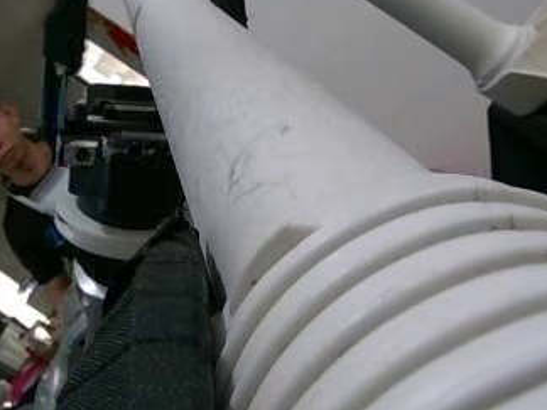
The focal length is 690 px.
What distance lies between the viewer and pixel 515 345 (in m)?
0.066

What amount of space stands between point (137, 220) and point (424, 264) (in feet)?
0.697

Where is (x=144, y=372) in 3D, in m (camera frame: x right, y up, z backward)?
(-0.014, -0.018, -0.073)

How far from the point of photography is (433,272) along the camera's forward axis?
74 millimetres

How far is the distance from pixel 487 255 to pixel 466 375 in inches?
0.60

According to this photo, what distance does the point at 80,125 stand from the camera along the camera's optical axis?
0.862 ft

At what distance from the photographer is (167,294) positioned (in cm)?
7.7

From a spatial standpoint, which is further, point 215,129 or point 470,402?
point 215,129

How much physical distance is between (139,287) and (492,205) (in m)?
0.041

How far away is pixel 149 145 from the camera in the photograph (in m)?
0.255

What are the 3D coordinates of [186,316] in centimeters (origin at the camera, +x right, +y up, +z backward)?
(-1.0, -1.2, -7.6)

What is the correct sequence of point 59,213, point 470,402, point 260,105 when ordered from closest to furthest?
point 470,402 < point 260,105 < point 59,213

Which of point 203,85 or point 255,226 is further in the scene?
point 203,85

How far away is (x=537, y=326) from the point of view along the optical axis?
0.222 ft

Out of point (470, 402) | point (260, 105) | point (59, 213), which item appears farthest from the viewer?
point (59, 213)

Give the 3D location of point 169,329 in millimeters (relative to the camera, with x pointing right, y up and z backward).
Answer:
(-11, -14, -75)

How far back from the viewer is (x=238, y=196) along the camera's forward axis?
0.085 m

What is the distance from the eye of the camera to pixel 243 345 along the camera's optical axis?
7.7cm

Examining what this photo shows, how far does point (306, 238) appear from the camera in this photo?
0.077 metres

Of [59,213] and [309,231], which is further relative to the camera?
[59,213]

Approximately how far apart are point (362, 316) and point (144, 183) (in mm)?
202

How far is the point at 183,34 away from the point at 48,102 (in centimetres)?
13.4

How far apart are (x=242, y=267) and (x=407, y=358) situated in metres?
0.020
